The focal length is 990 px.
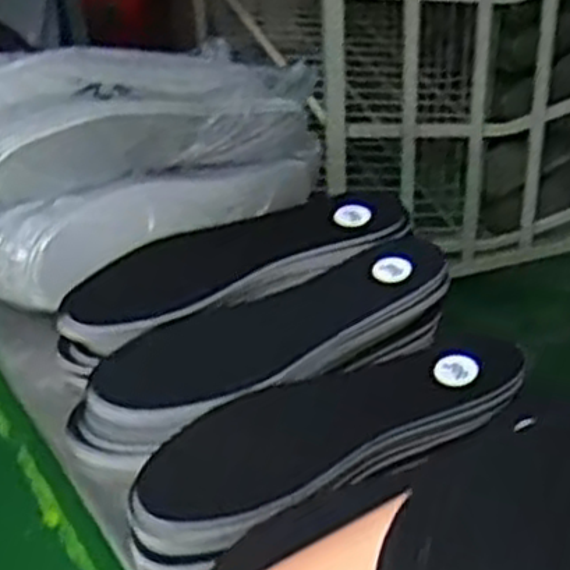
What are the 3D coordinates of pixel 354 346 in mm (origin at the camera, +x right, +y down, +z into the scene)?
(48, 42, 676)

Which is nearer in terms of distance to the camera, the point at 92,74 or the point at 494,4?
the point at 92,74

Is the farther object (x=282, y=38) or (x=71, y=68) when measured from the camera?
(x=282, y=38)

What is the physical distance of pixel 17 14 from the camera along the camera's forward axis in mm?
1983

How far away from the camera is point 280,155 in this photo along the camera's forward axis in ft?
2.756

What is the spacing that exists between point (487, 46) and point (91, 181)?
42.38 inches

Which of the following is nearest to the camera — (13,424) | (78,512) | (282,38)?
(78,512)

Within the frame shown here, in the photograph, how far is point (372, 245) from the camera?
0.747 m

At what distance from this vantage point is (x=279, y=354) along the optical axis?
678mm

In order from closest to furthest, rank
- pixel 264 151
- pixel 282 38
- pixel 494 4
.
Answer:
pixel 264 151 < pixel 494 4 < pixel 282 38

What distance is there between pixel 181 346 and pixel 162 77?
0.816 feet

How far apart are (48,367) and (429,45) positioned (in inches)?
56.31

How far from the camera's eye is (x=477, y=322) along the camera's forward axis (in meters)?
1.898

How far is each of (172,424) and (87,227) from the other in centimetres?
19.8

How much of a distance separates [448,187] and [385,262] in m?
1.295

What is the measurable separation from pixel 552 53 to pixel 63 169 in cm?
120.2

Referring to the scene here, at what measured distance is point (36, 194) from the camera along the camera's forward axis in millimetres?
734

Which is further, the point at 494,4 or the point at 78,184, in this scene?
the point at 494,4

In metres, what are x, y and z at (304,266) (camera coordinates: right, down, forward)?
(0.014, -0.013, 0.727)

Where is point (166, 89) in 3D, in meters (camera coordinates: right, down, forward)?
(-0.094, -0.155, 0.779)

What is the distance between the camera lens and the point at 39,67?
748 millimetres

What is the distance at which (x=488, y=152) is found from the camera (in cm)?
175.1

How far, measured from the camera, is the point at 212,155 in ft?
2.632
